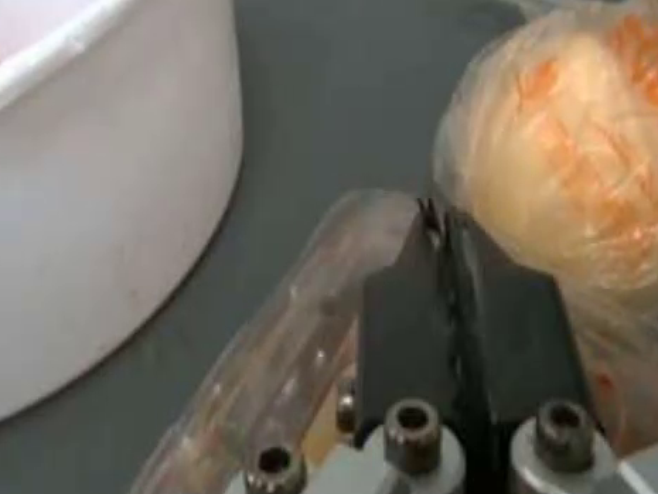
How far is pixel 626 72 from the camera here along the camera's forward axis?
0.191 meters

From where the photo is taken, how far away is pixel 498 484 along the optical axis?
95 mm

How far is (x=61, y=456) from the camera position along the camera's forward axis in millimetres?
230

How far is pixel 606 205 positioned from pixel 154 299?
149 mm

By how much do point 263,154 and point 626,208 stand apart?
0.505 feet

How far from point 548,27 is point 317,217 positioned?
10.2 centimetres

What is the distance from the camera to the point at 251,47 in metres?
0.347

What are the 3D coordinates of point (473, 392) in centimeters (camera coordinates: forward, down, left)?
(10.2, 1.6, -2.2)

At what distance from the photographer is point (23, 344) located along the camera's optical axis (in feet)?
0.685

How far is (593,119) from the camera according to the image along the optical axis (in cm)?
18.9

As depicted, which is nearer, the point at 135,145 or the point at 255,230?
the point at 135,145

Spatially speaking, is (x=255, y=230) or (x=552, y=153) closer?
(x=552, y=153)

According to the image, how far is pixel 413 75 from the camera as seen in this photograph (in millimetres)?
307

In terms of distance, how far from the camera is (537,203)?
0.635 ft

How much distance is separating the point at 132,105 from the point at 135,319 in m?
0.062

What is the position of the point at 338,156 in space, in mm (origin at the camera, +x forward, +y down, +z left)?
(284, -28, -5)

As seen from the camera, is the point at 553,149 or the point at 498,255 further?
the point at 553,149

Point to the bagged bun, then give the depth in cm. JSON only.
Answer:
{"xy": [596, 149], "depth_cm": 18.8}
